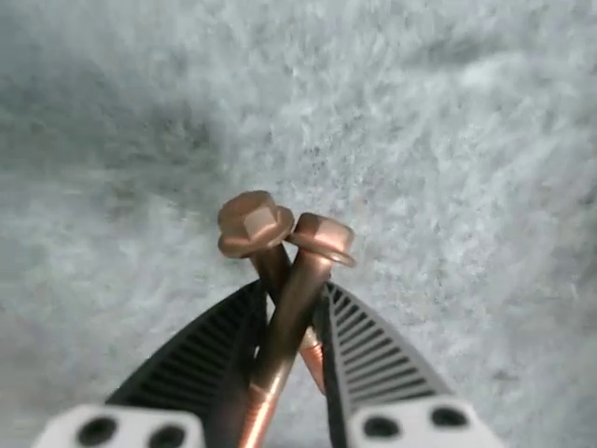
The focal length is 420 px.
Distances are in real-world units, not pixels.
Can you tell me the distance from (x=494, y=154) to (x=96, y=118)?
0.140 m

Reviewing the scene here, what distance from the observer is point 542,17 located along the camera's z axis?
0.426 feet

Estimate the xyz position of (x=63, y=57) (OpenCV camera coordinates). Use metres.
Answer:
(-0.078, -0.055, 0.140)

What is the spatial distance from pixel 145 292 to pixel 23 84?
3.50 inches

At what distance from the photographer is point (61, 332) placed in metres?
0.189

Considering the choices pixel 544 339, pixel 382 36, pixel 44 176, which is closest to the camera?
pixel 382 36

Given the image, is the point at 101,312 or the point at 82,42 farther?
the point at 101,312

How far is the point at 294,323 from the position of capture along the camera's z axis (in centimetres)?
11.4

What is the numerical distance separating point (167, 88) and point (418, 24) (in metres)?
0.084

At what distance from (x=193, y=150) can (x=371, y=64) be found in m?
0.068

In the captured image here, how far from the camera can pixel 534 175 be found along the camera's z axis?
150 mm

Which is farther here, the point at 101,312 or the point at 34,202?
the point at 101,312

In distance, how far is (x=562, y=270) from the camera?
0.544ft

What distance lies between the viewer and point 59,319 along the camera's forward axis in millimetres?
186

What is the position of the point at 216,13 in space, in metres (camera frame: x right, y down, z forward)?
(-0.026, -0.066, 0.133)

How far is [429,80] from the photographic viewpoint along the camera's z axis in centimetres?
13.9

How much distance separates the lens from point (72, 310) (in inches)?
7.22

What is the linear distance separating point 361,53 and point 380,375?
9.9 cm

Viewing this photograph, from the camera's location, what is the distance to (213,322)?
10.6 centimetres

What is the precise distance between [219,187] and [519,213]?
0.111 m

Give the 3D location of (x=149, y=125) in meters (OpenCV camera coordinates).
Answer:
(-0.052, -0.034, 0.148)

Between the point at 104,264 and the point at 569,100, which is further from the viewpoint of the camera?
the point at 104,264

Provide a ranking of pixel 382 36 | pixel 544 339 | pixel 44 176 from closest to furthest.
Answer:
1. pixel 382 36
2. pixel 44 176
3. pixel 544 339
